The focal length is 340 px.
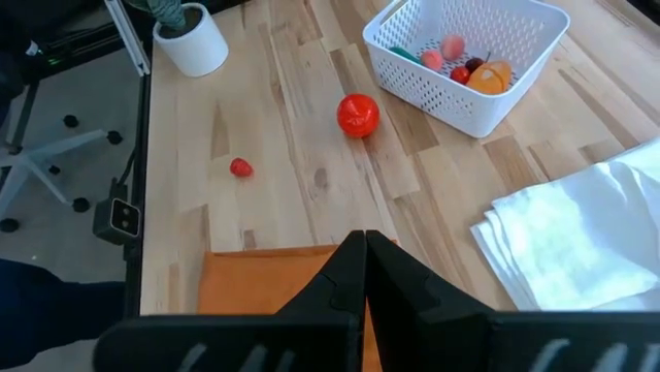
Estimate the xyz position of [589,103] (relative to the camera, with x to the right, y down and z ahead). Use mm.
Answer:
(304, -99, 399)

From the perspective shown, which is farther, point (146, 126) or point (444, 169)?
point (146, 126)

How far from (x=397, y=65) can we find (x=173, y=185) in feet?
1.125

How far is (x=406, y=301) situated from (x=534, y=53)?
17.93 inches

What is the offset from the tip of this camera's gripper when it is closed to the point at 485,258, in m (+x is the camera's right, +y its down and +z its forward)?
(0.142, 0.056, 0.233)

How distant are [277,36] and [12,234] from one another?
190.8 centimetres

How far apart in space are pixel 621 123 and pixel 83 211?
2006mm

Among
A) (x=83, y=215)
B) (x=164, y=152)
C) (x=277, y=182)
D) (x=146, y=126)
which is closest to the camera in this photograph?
(x=277, y=182)

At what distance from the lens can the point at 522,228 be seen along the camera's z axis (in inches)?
13.25

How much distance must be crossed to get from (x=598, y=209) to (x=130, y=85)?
236.5cm

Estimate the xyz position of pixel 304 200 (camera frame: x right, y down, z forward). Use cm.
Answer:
(-4.0, 1.8, 41.7)

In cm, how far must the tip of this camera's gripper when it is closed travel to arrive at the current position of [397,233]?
27.3

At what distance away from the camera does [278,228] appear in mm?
406

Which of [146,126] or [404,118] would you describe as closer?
[404,118]

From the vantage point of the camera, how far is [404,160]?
415 mm

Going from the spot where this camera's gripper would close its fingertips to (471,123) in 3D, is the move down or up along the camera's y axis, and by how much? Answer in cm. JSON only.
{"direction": "up", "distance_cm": 9.1}

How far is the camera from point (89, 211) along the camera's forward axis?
161.4 centimetres

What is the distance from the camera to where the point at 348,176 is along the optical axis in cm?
42.1

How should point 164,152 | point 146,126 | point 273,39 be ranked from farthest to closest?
point 273,39
point 146,126
point 164,152

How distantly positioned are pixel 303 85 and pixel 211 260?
286mm

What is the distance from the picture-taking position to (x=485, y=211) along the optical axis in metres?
0.365

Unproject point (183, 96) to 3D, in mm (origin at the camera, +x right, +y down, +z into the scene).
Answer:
(-258, -151, 558)

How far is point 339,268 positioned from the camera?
0.077 metres

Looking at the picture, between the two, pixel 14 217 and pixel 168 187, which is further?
pixel 14 217

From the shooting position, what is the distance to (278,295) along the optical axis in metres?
0.355

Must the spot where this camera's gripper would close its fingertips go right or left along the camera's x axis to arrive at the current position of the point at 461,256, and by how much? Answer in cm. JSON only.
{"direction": "right", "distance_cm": 11.9}

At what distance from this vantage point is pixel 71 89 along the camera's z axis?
2.144 m
